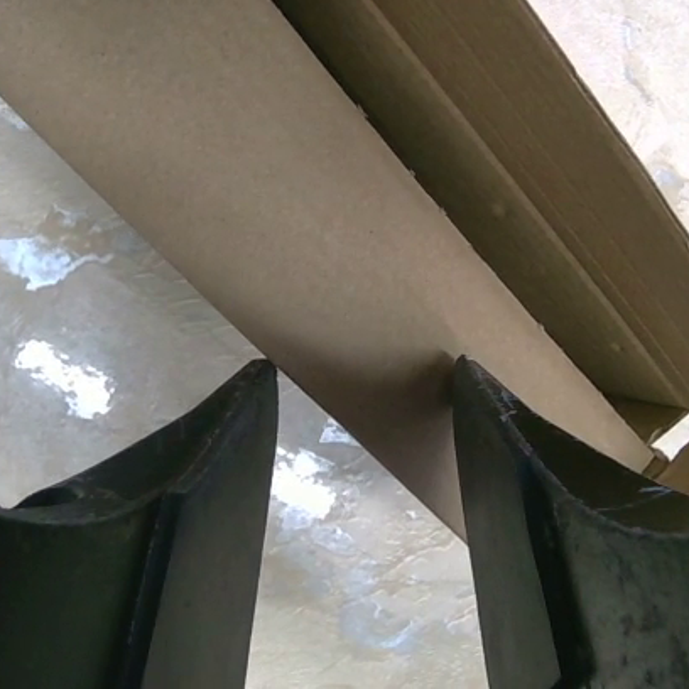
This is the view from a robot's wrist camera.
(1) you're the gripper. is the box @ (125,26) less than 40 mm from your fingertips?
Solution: No
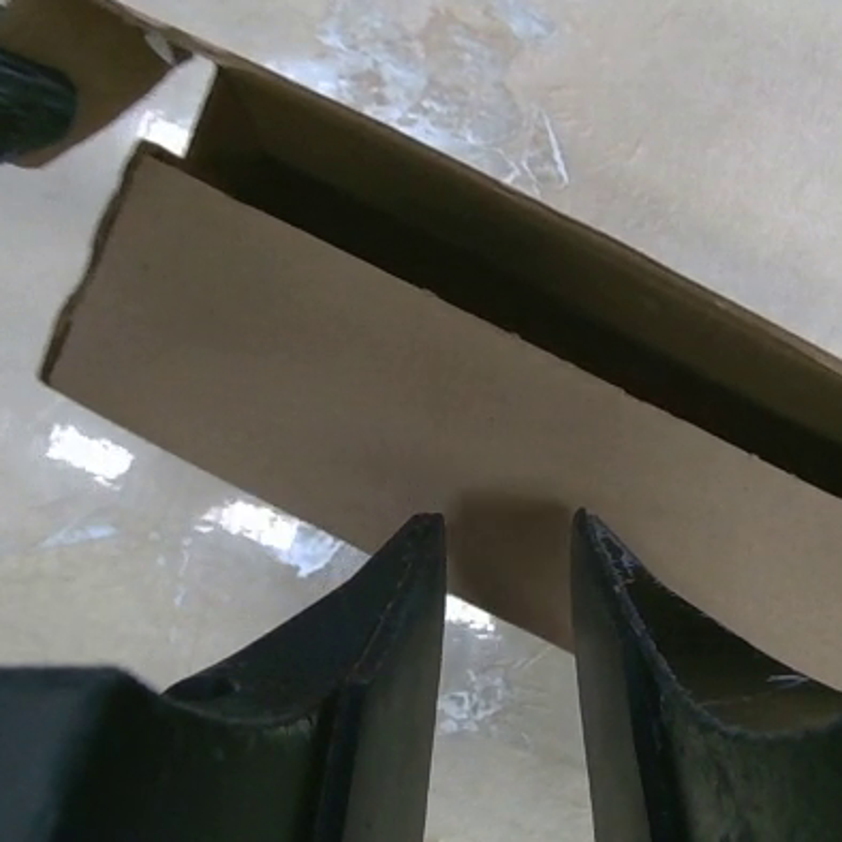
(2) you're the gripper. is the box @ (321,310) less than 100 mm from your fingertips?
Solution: Yes
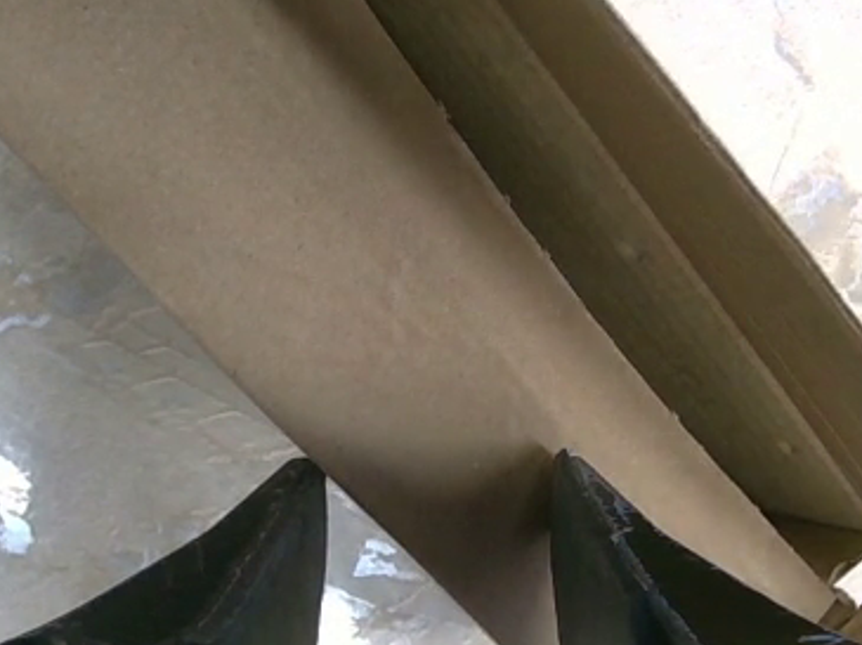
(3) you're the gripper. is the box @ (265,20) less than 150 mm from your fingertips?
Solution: Yes
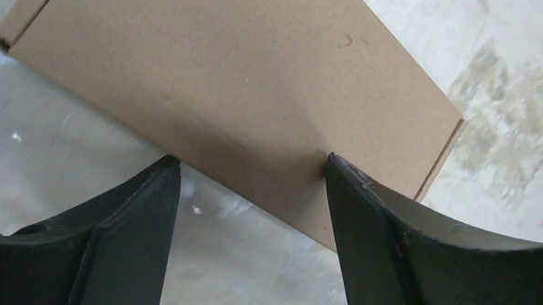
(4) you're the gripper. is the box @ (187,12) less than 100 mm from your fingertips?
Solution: Yes
